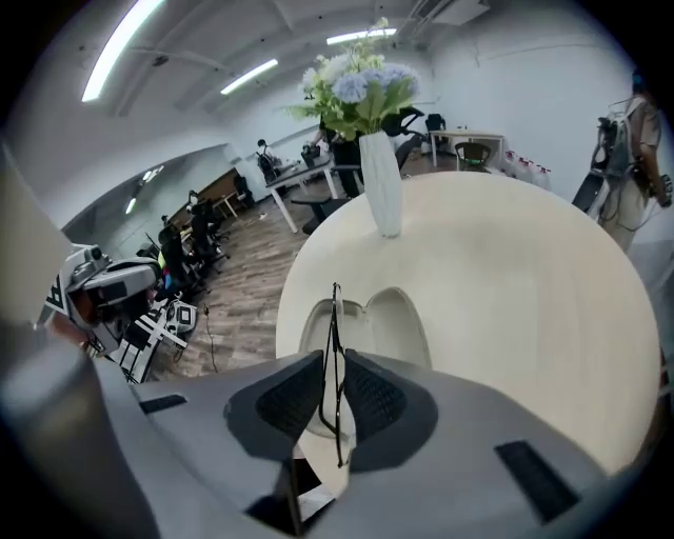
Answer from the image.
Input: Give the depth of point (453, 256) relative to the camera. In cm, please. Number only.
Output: 24.7
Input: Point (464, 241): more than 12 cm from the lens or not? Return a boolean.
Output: true
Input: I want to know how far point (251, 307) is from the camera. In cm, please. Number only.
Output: 137.3
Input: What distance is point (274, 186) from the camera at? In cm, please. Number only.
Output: 167.8
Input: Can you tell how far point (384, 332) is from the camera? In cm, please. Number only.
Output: 19.1
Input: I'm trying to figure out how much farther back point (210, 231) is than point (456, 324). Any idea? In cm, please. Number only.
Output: 259.3
